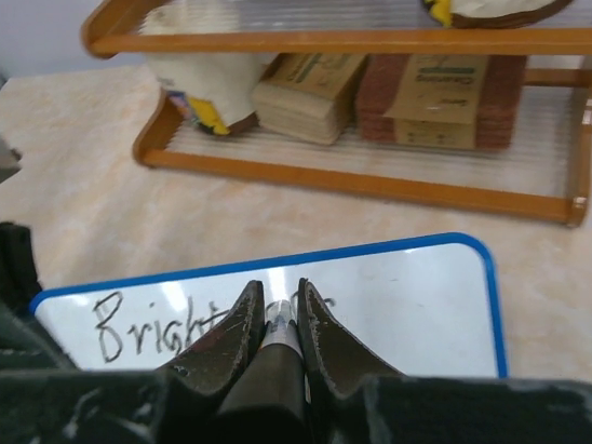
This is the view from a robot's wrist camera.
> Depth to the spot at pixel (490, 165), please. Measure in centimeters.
42.1 cm
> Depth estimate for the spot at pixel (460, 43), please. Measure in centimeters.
30.4 cm
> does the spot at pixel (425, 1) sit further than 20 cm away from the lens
yes
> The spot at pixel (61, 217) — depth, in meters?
0.548 m
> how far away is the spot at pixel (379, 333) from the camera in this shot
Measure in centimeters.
24.0 cm
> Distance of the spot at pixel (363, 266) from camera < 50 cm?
yes
